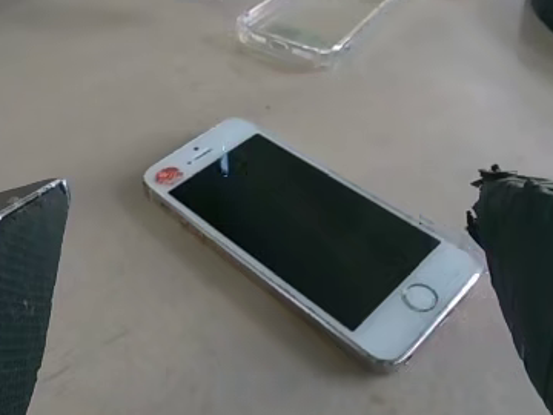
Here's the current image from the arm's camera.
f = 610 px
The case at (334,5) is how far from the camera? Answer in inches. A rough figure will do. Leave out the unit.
13
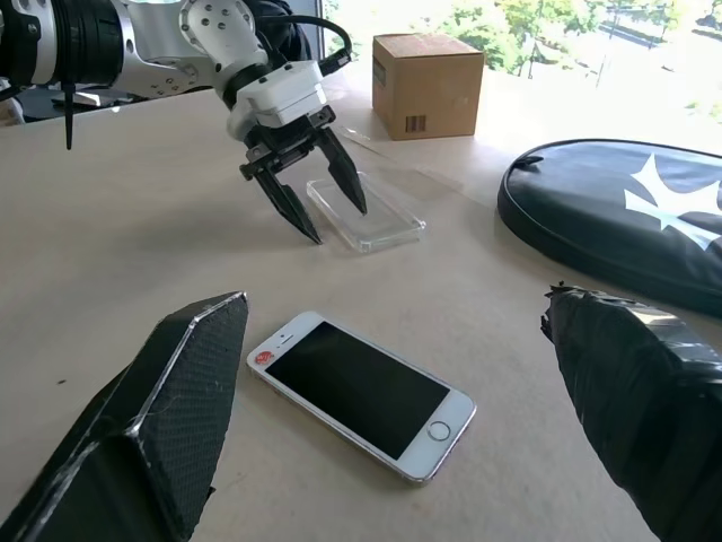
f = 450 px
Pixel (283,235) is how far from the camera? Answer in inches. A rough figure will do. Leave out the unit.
14
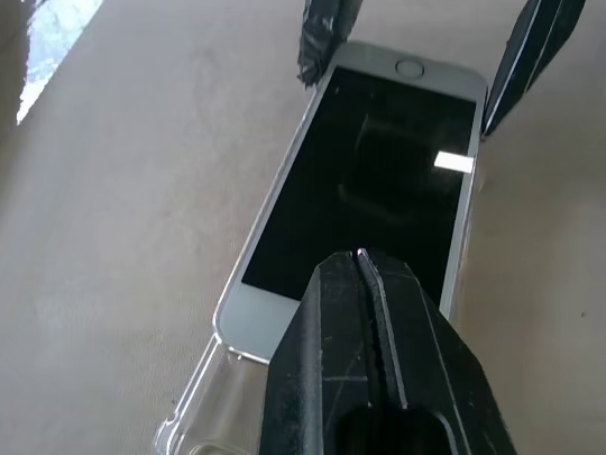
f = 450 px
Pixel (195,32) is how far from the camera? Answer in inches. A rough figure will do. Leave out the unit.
8
